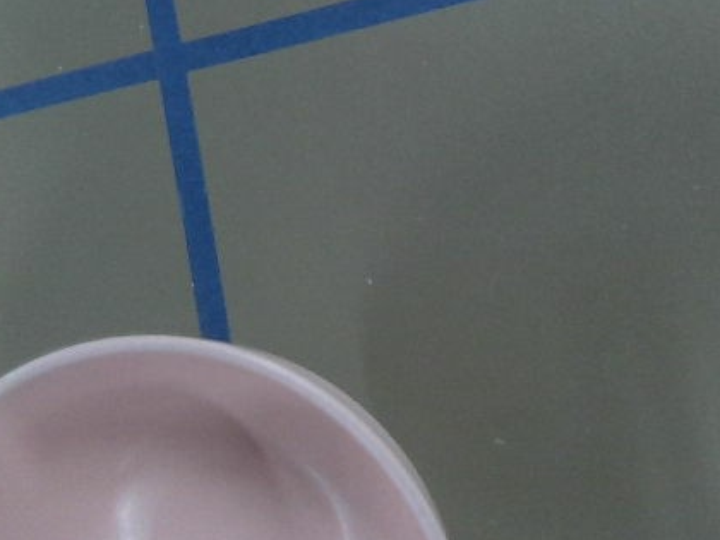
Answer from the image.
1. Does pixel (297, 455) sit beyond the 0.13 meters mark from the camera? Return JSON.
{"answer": true}
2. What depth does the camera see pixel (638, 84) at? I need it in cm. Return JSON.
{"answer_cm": 22.7}
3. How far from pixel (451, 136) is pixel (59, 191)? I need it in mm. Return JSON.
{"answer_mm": 135}
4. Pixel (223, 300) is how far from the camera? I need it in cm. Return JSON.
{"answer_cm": 25.9}
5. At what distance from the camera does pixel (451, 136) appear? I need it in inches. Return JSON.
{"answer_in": 9.5}
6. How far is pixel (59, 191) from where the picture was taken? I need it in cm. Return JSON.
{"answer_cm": 27.1}
